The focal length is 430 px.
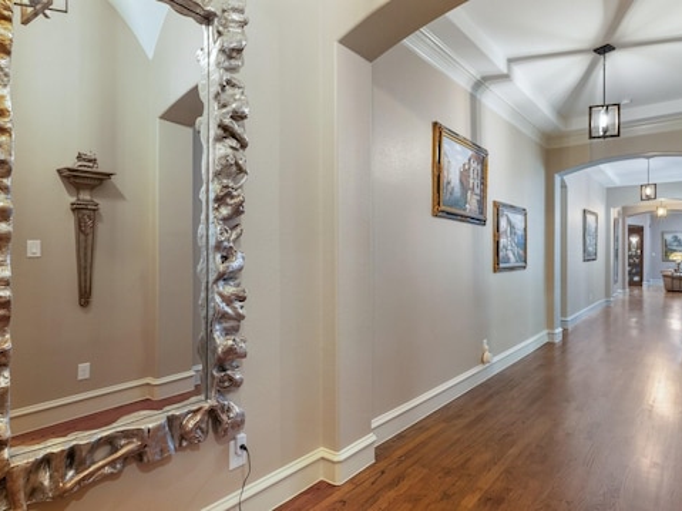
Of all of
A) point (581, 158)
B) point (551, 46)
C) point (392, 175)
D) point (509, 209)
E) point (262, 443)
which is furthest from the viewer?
point (581, 158)

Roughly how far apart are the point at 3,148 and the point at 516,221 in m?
4.64

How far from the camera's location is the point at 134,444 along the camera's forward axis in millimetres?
1591

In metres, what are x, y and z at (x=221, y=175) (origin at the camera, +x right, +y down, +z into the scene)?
(-0.51, -0.34, 1.88)

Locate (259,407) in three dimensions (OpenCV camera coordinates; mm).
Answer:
(-374, 710, 2041)

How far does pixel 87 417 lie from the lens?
156 cm

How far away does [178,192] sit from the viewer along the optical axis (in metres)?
1.85

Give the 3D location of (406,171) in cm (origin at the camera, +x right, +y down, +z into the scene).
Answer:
(48, -61, 311)

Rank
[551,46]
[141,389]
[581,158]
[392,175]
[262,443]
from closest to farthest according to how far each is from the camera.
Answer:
1. [141,389]
2. [262,443]
3. [392,175]
4. [551,46]
5. [581,158]

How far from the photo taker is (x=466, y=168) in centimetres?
382

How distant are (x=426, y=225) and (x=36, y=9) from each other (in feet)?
8.41

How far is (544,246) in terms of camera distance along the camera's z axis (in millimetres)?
5830

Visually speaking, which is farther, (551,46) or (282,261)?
(551,46)

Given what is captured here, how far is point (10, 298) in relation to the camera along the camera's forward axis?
1.34 m

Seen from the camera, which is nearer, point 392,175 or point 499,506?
point 499,506

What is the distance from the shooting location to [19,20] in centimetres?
139

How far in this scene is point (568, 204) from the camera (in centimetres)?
721

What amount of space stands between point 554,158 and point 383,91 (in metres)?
3.94

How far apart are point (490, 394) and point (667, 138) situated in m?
3.94

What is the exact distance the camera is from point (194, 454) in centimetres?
180

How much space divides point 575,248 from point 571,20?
545 cm

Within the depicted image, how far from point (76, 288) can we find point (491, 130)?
4.00 m

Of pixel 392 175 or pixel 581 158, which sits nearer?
pixel 392 175
